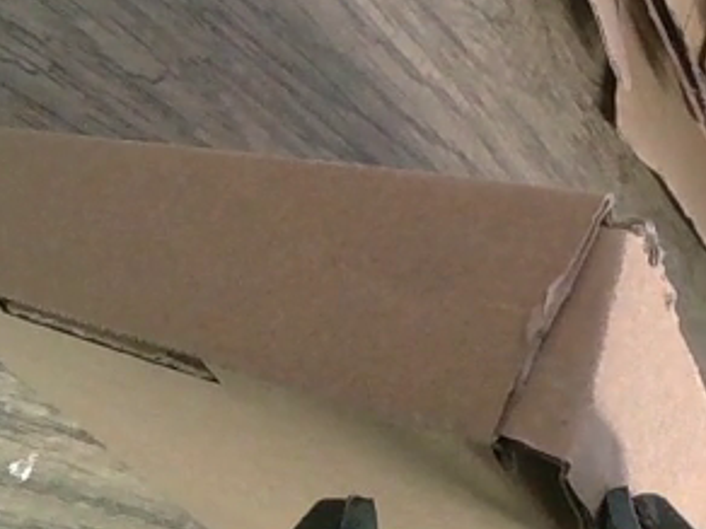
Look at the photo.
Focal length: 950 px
The camera is separated from the spot at (233, 32) by 0.221 m.
The actual distance between the spot at (683, 378) and the spot at (146, 278) is close to 0.067 m.
The spot at (683, 378) has a depth from the camera of 0.107 m.
Relative to the camera, the spot at (180, 136) sits at a depth of 0.216 m.
Between the spot at (146, 278) and the spot at (651, 119), the one that comes first in depth is the spot at (146, 278).
The spot at (663, 10) lies at roughly 0.348 m from the camera.
From the viewpoint of this photo, the spot at (392, 356) is 0.096 m away.
